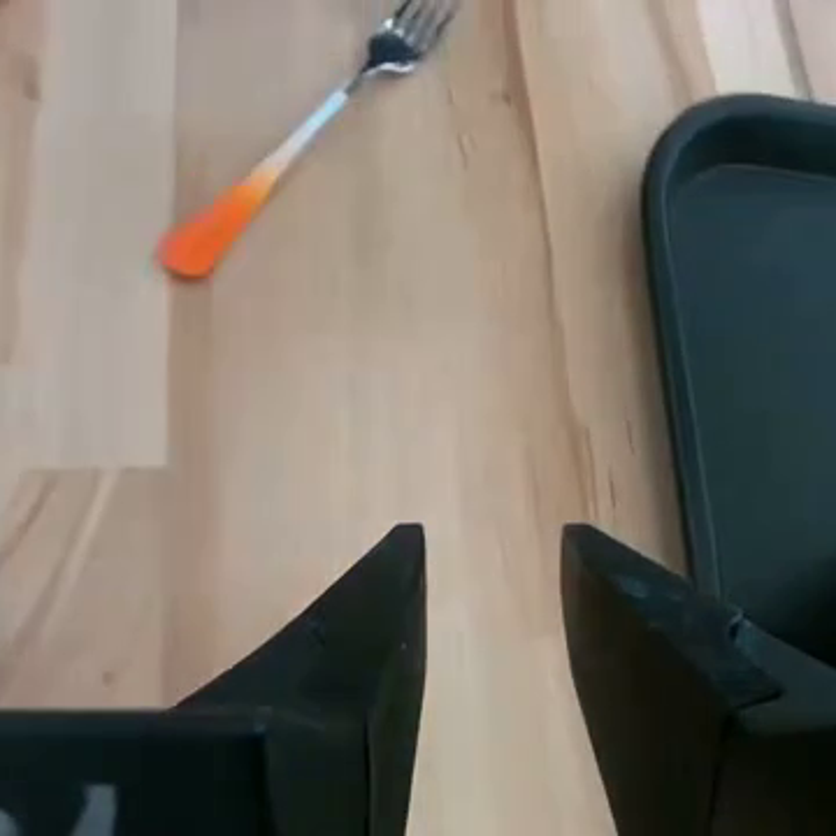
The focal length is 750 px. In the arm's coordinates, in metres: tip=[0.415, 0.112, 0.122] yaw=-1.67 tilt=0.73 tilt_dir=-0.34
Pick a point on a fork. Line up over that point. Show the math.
Fork: pixel (402, 42)
Going straight down, the gripper lands at: (377, 625)
Error right in the image ~ 0.003 m
Error up in the image ~ 0.227 m
Image right, in the arm's axes = (cos(yaw), sin(yaw)) = (cos(-1.67), sin(-1.67)) = (-0.099, -0.995)
Image up, in the arm's axes = (-sin(yaw), cos(yaw)) = (0.995, -0.099)
Move = error right * image right + error up * image up = 0.003 * (-0.099, -0.995) + 0.227 * (0.995, -0.099) = (0.226, -0.025) m
New position = tip + move = (0.415, 0.112) + (0.226, -0.025) = (0.641, 0.087) m
Distance to move = sqrt(0.226**2 + (-0.025)**2) = 0.227 m
Already lined up (within 0.02 m)? 0.227 >= 0.02, so no
